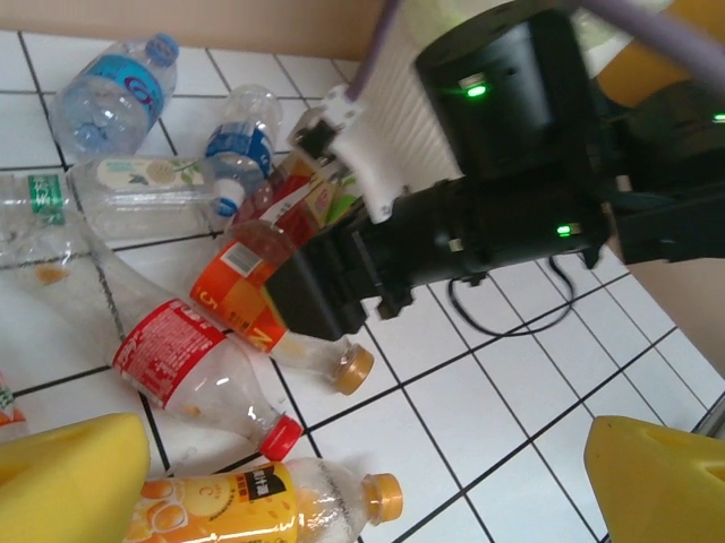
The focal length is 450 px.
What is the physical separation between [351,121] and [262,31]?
1.503ft

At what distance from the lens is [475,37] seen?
0.186 m

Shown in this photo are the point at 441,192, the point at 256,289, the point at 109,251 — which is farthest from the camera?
the point at 109,251

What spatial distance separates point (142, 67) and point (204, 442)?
33.6cm

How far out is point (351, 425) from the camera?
0.365 metres

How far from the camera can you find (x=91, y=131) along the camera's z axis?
0.376 meters

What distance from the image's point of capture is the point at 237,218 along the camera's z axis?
1.248ft

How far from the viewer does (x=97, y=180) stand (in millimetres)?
335

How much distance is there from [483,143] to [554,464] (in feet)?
1.156

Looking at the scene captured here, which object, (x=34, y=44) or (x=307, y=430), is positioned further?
(x=34, y=44)

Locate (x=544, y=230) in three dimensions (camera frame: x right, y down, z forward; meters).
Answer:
(0.089, -0.021, 0.217)

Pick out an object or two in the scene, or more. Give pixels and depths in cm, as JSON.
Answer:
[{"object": "orange juice bottle", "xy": [239, 510], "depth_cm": 24.4}]

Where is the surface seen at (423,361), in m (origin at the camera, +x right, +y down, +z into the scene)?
(0.060, 0.084, 0.431)

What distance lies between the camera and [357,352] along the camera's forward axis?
35.7cm

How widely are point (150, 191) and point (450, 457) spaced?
1.087 feet

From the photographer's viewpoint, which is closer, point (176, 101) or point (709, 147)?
point (709, 147)

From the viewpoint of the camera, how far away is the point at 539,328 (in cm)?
52.9

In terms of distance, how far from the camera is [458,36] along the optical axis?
19.9cm
